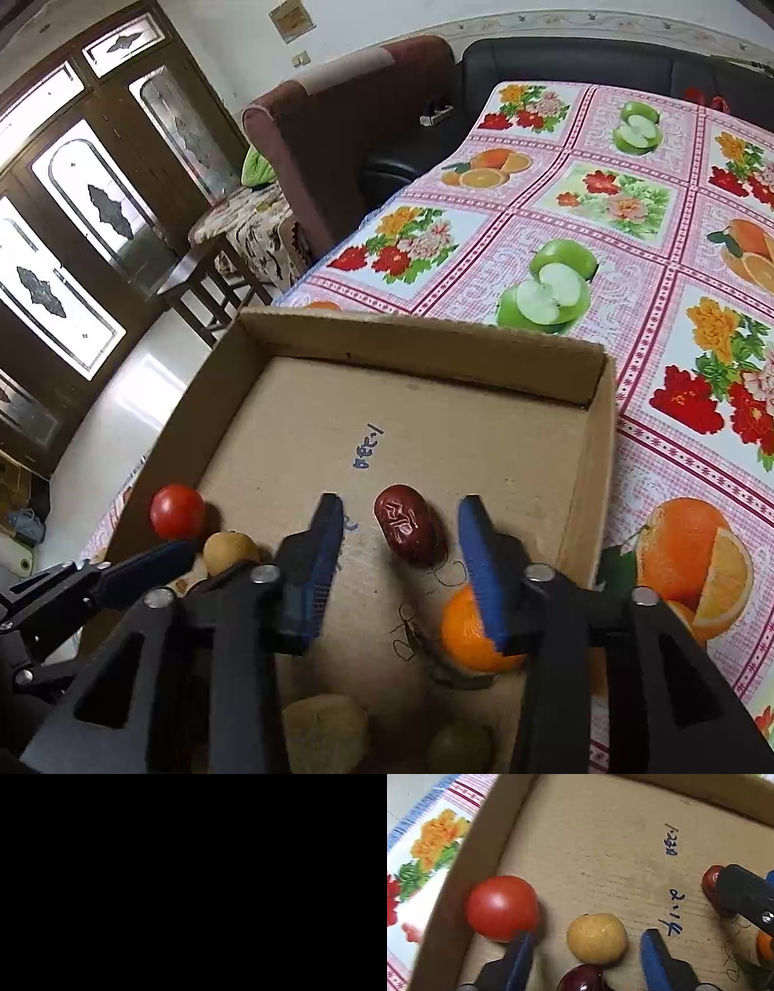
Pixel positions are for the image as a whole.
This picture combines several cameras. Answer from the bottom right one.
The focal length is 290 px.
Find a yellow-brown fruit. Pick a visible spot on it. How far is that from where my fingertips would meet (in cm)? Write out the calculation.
Where the fingertips would meet: pixel (585, 937), depth ≈ 13.1 cm
Yellow-brown fruit: pixel (596, 938), depth ≈ 12.6 cm
Forward = object depth − fingertip depth = 12.6 − 13.1 = -0.5 cm
Right of the fingertips ≈ 0.5 cm
Down from the fingertips ≈ -0.1 cm
Total distance = √(forward² + right² + down²) = √((-0.5)² + 0.5² + (-0.1)²) = 0.7 cm
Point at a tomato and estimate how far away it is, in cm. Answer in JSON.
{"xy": [502, 908], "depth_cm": 12.2}
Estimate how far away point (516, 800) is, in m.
0.173
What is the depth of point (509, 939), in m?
0.128
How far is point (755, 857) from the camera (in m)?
0.183
